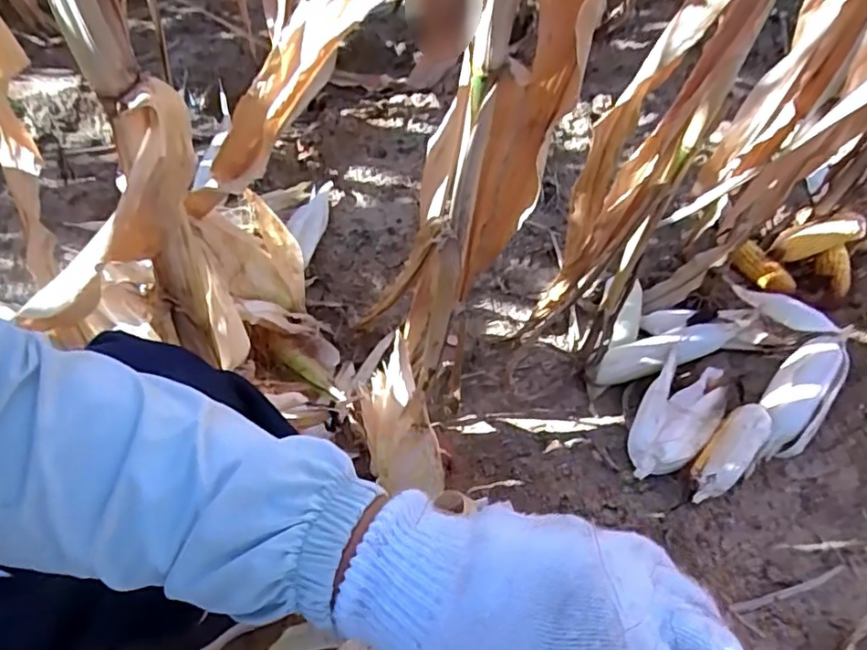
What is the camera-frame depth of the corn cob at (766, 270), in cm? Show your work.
Edges: (738, 246), (791, 293)
Actual span parallel to the image plane: about 13.1 cm
Span in the image = sqrt((791 - 738)^2 + (293 - 246)^2) = 71 px
Focal length: about 600 px
Depth = focal length * actual span / span in the image = 600 * 13.1 / 71 = 110.7 cm
